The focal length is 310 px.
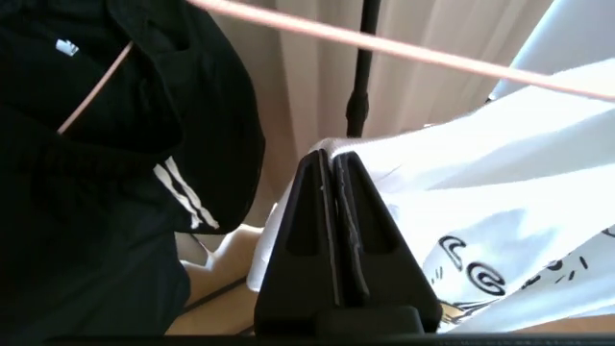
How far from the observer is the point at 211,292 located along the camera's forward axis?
1.121 meters

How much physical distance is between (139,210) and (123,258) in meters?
0.053

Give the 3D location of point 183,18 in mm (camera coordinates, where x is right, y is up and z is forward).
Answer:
(-143, 181, 362)

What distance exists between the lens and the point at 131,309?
39.4cm

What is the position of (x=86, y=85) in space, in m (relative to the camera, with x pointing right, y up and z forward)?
(-0.206, 0.084, 0.293)

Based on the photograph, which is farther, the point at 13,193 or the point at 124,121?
the point at 124,121

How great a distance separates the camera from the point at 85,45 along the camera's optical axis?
11.26 inches

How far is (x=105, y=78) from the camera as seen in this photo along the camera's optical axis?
0.304 meters

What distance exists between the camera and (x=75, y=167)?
0.249 m

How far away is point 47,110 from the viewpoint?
0.263 meters

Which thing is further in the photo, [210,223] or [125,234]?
[210,223]

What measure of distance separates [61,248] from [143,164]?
3.71 inches

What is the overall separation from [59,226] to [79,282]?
5.7 cm

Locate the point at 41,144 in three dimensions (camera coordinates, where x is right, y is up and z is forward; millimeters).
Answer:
(-189, 21, 221)

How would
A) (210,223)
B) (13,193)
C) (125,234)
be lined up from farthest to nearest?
1. (210,223)
2. (125,234)
3. (13,193)

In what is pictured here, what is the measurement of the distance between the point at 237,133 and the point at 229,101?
58 millimetres

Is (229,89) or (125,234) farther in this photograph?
(229,89)

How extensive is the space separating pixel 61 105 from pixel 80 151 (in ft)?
0.233

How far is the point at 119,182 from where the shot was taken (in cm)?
28.9

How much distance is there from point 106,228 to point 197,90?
0.681 ft

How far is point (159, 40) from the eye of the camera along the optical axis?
1.082 feet

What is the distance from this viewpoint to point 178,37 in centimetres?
36.2

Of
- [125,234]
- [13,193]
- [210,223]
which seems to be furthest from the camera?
[210,223]
